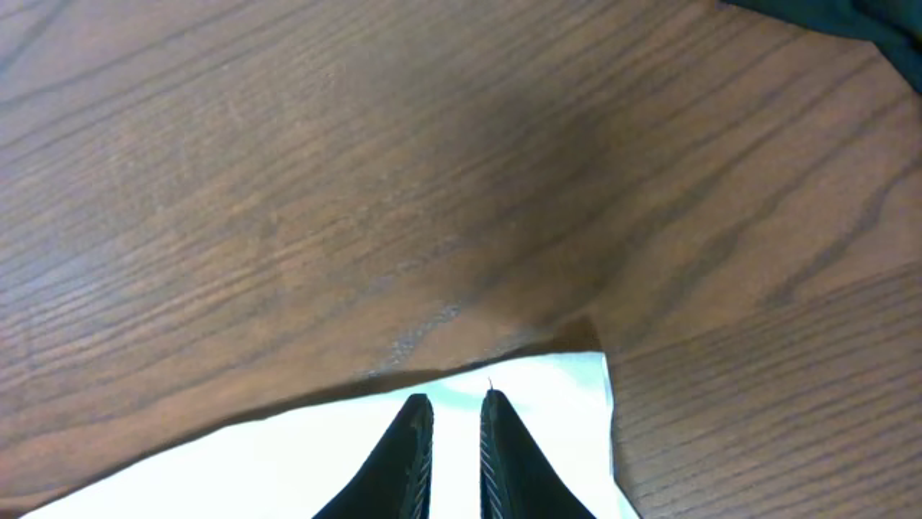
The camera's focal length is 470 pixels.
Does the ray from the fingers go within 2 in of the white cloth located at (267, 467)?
no

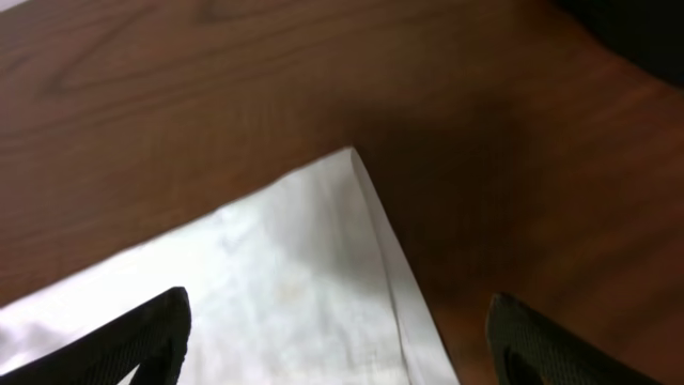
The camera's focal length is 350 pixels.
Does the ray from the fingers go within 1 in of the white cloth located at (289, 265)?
no

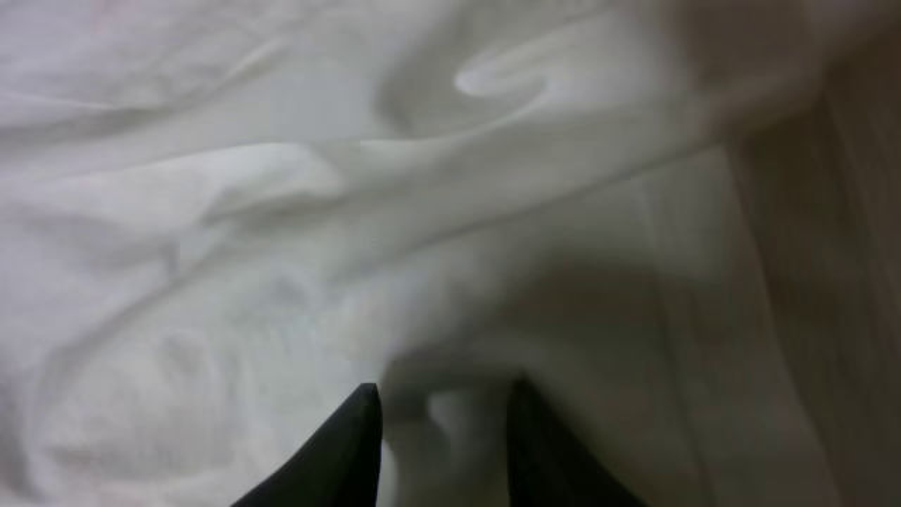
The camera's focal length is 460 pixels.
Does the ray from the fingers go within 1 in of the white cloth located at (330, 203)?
no

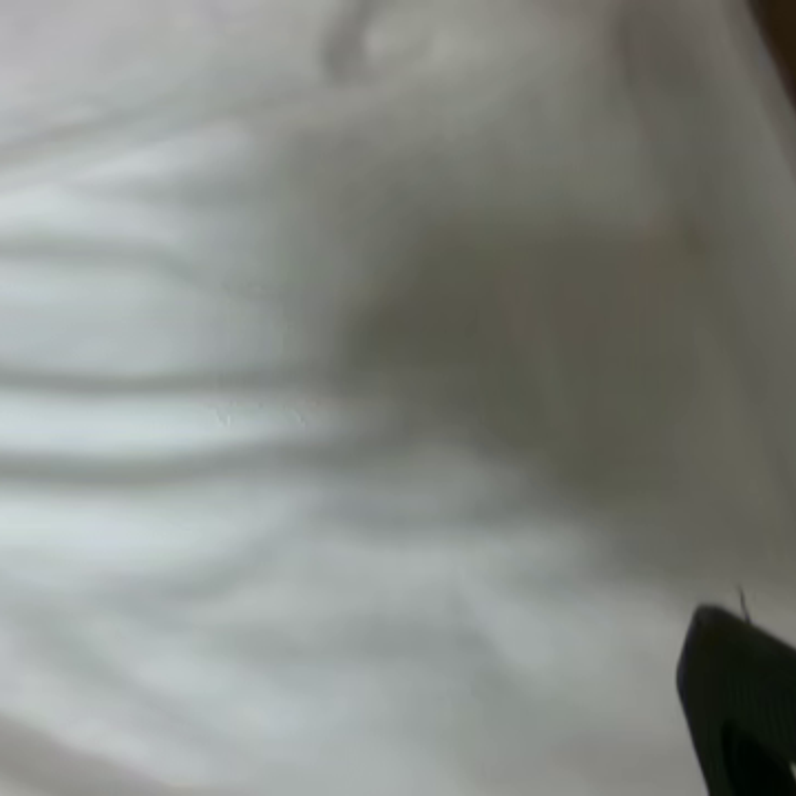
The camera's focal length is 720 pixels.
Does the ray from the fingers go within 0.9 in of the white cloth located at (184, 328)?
no

